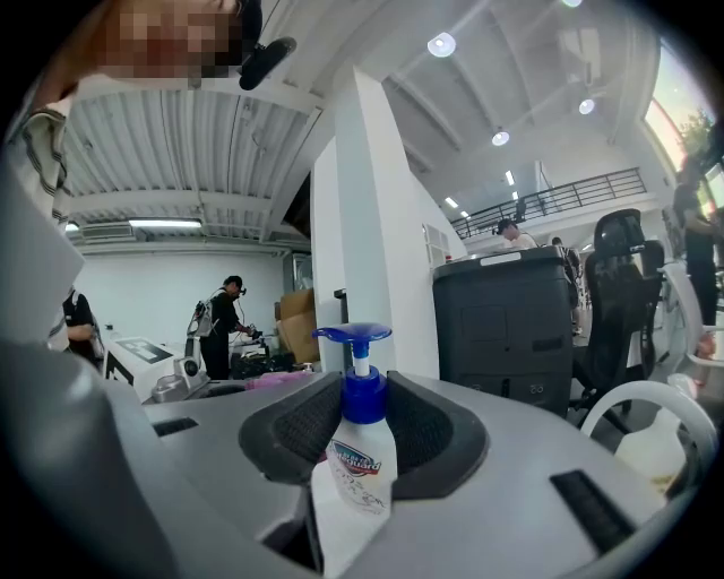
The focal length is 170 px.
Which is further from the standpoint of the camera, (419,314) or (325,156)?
(325,156)

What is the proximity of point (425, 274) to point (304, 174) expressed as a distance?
181.0cm

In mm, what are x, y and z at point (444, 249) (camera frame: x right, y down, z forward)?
(1198, -572, 2354)

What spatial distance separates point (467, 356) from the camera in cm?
54.6

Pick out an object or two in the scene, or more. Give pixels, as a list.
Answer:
- bottle (355, 481)
- person (221, 321)

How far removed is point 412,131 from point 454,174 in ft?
6.935

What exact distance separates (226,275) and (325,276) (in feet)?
9.124

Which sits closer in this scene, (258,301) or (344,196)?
(344,196)

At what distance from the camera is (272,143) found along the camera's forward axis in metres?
1.320

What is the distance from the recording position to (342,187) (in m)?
0.621

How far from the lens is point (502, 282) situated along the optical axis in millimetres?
477

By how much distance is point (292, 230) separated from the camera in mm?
2878

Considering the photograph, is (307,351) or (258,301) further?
(258,301)

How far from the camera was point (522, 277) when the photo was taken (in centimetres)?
43.7

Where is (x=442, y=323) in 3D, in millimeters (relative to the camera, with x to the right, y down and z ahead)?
(310, 139, 620)

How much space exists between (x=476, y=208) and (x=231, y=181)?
251.35 inches

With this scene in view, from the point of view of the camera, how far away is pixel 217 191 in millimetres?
1761

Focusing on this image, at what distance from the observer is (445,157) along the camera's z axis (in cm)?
398.0
